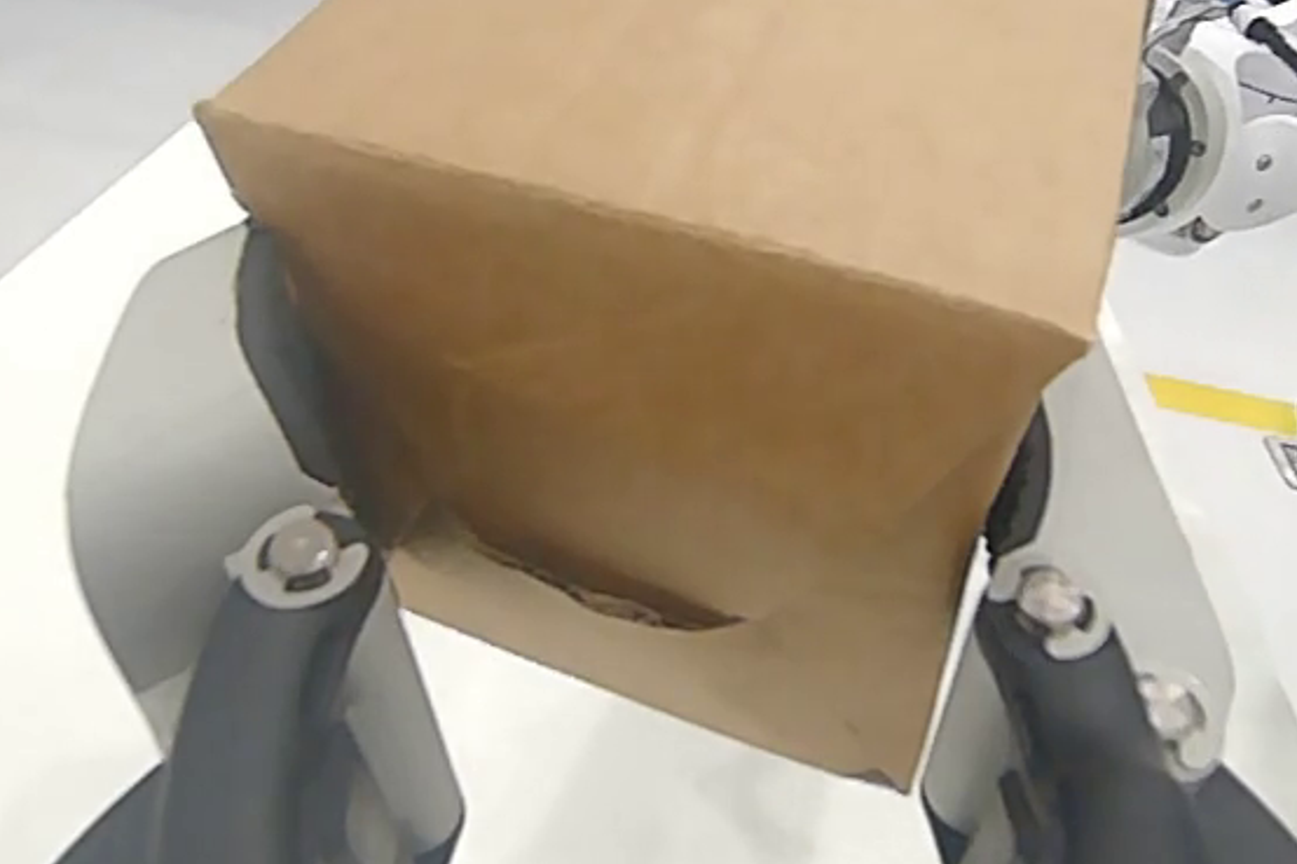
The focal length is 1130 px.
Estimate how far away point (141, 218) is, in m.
0.575
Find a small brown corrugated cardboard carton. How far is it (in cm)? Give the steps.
Position in the image: (691, 193)
Edges: (219, 156), (1076, 357)
Size in pixels = √((1076 − 219)² + (357 − 156)²) = 880 px
Actual size ≈ 7.4 cm
Distance from the camera = focal length × actual size / size in pixels = 1130 × 7.4 / 880 = 9.5 cm
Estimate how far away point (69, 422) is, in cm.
44.6
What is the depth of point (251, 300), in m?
0.100
